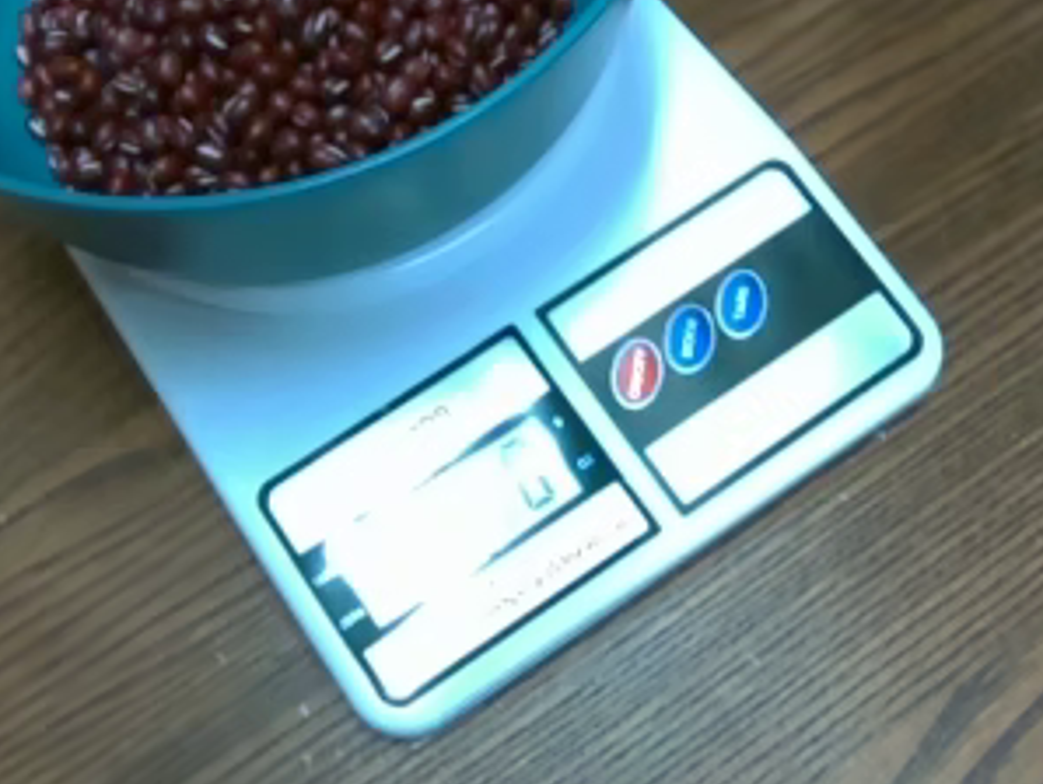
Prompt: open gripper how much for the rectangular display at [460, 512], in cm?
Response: It's about 7 cm across.

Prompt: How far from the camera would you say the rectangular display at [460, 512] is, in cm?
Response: About 24 cm from the camera.

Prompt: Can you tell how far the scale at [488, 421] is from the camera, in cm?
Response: 25 cm, roughly.

